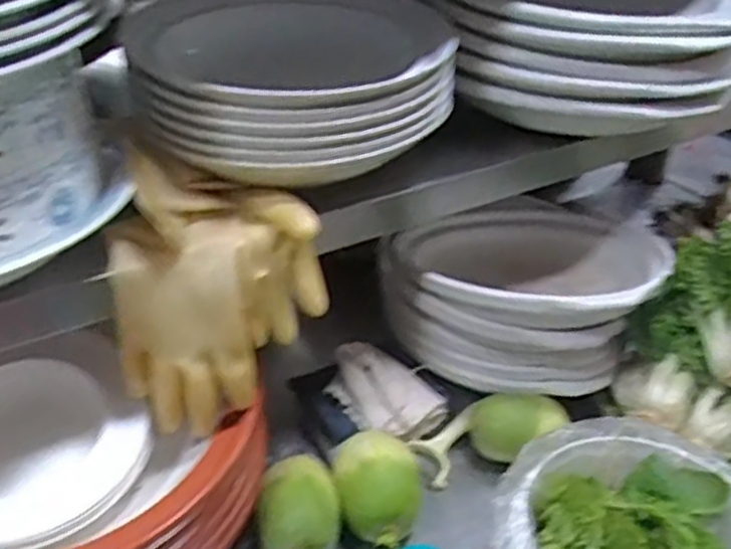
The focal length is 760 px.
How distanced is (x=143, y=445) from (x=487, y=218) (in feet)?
1.767

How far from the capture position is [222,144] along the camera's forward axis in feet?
2.027

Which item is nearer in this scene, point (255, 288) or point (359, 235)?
point (255, 288)

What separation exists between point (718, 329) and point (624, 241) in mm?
179

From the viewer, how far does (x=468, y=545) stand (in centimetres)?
75.3

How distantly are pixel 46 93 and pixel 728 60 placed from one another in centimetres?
62.7

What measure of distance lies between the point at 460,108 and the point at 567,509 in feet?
1.367

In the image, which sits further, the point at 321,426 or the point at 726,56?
the point at 321,426

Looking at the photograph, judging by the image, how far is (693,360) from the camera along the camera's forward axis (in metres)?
0.837

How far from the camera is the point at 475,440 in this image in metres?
0.849

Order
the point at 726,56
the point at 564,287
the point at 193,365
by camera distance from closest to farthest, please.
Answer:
the point at 193,365
the point at 726,56
the point at 564,287

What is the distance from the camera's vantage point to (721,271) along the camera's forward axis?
81.6cm

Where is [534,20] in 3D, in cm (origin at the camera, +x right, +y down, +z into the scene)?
(15.5, -23.3, 69.6)

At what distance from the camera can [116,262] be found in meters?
0.596

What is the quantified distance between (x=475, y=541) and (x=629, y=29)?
50.5 centimetres

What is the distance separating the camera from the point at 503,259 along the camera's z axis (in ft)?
3.293

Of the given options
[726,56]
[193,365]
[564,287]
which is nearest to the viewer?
[193,365]

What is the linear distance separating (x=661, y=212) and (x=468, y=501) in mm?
629

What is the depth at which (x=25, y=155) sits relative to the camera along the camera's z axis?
0.508 meters

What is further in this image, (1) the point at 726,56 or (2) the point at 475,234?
(2) the point at 475,234

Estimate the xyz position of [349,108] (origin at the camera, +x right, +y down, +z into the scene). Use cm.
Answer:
(-1.2, -13.1, 59.6)

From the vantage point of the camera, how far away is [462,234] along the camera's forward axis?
3.305 feet

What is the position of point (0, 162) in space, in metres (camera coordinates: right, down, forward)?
(-0.237, -0.073, 0.493)
